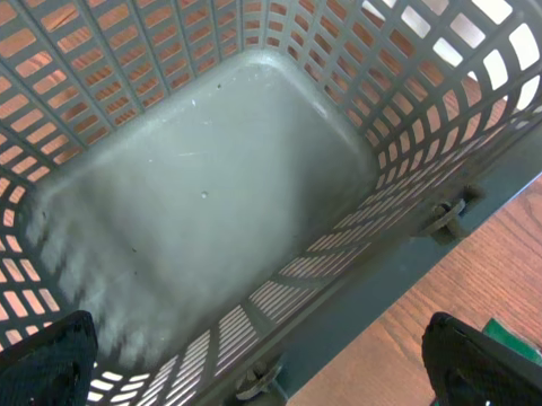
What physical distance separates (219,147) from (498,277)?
355 mm

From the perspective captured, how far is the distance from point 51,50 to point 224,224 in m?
0.217

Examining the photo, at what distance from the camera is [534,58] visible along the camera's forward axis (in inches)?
9.60

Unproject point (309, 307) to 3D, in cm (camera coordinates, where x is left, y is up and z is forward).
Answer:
(-1.6, -4.4, 15.7)

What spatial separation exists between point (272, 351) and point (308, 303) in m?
0.026

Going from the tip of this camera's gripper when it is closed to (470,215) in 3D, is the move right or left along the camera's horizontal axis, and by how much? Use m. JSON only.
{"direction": "right", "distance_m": 0.090}

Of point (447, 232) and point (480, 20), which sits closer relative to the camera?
point (447, 232)

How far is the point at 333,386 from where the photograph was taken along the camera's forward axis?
0.389 meters

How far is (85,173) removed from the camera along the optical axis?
386 millimetres

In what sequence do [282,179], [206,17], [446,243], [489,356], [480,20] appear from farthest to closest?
[282,179] → [206,17] → [480,20] → [446,243] → [489,356]

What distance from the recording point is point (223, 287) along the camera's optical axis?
37.4cm

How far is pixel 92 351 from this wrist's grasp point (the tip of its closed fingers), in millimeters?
45

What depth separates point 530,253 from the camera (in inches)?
17.44

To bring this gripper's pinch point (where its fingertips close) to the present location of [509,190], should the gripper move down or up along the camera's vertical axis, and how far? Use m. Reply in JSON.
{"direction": "up", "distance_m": 0.040}

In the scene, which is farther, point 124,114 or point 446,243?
point 124,114

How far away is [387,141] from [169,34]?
0.243m

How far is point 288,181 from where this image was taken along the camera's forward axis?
40.4 centimetres

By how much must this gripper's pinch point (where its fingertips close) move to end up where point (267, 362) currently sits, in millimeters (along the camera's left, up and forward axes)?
(-3, -31, 54)

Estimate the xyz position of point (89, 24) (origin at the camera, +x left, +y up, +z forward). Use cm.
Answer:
(13.2, 13.1, 26.1)

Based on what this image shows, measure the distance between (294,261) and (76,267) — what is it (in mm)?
222

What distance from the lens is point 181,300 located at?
1.207 feet

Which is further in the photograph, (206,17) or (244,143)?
(244,143)

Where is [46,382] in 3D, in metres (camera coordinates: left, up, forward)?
(0.049, -0.039, 0.077)

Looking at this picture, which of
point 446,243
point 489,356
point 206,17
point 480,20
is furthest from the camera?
point 206,17

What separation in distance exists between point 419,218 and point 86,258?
330mm

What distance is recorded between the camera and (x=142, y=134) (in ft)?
1.315

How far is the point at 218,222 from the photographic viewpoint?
15.27 inches
